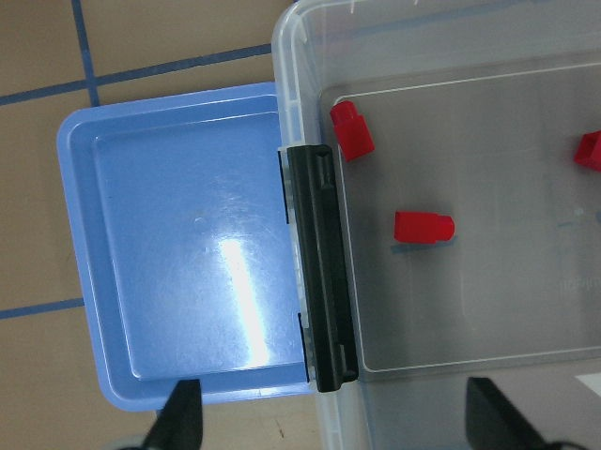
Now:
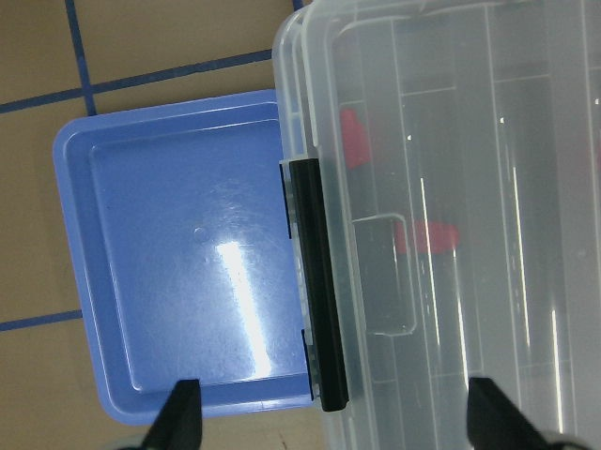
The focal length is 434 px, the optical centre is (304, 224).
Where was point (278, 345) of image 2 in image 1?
[276, 334]
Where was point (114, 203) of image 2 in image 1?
[116, 193]
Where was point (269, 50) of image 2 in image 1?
[269, 43]
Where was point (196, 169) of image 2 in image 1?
[197, 160]
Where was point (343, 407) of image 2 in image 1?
[337, 388]
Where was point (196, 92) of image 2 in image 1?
[198, 84]
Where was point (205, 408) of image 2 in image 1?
[204, 397]
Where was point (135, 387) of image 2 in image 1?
[135, 375]
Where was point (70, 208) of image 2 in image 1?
[73, 197]
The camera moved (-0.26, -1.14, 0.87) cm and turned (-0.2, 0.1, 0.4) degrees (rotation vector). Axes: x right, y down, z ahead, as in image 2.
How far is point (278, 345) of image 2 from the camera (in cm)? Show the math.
In image 1: (276, 334)
Lens distortion: small
Corrected for the turn = (276, 334) rotated by (0.2, -0.1, -0.4) degrees = (276, 333)
Disparity in y = 333 − 345 = -12 px
Pixels from centre = 333 − 224 = 109 px
Depth = (focal length × move down − pixels from centre × move ahead) ÷ disparity = (434 × (-1.14) − 109 × 0.87) ÷ (-12) = (-494.76 − 94.83) ÷ (-12) = -589.59 ÷ (-12) = 49.1 cm
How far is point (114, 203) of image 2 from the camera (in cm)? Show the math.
In image 1: (116, 193)
Lens distortion: small
Corrected for the turn = (116, 193) rotated by (0.2, -0.1, -0.4) degrees = (115, 193)
Disparity in y = 193 − 203 = -10 px
Pixels from centre = 193 − 224 = -31 px
Depth = (focal length × move down − pixels from centre × move ahead) ÷ disparity = (434 × (-1.14) − (-31) × 0.87) ÷ (-10) = (-494.76 − (-26.97)) ÷ (-10) = -467.79 ÷ (-10) = 46.8 cm
